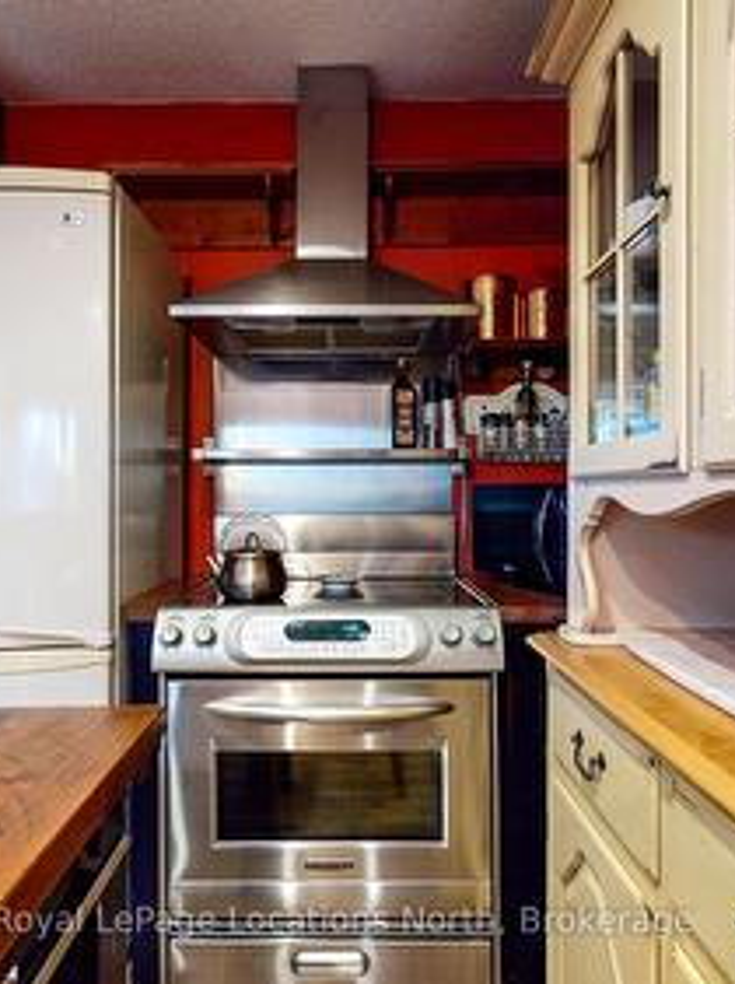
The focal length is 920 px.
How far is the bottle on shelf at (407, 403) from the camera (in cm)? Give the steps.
Opposite edges: (405, 359), (405, 448)
Actual span ≈ 27.6 cm
Span in pixels = 448 - 359 = 89 px
Distance from the camera = focal length × actual span / span in pixels = 920 × 27.6 / 89 = 285.3 cm
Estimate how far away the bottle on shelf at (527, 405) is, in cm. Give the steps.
Opposite edges: (528, 361), (527, 448)
Actual span ≈ 26.9 cm
Span in pixels = √((528 - 527)² + (448 - 361)²) = 87 px
Distance from the camera = focal length × actual span / span in pixels = 920 × 26.9 / 87 = 284.5 cm
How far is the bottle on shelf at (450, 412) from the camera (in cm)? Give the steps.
Opposite edges: (449, 383), (451, 449)
Actual span ≈ 20.3 cm
Span in pixels = √((451 - 449)² + (449 - 383)²) = 66 px
Distance from the camera = focal length × actual span / span in pixels = 920 × 20.3 / 66 = 283.0 cm
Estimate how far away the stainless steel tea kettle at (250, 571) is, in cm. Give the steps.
Opposite edges: (213, 575), (287, 575)
Actual span ≈ 18.6 cm
Span in pixels = 287 - 213 = 74 px
Distance from the camera = focal length × actual span / span in pixels = 920 × 18.6 / 74 = 231.2 cm
